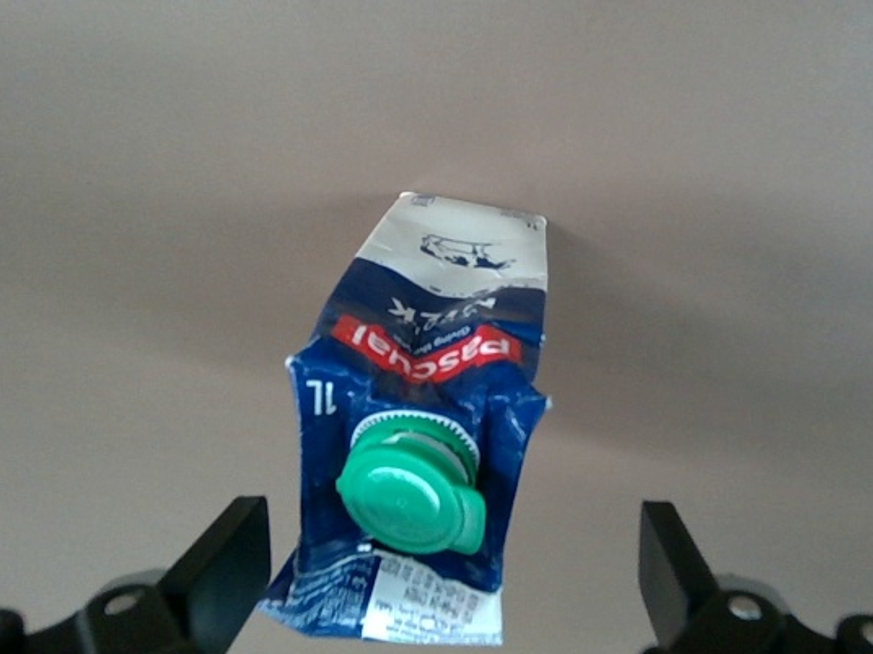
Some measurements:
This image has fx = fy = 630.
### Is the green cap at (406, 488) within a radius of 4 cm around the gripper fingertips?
yep

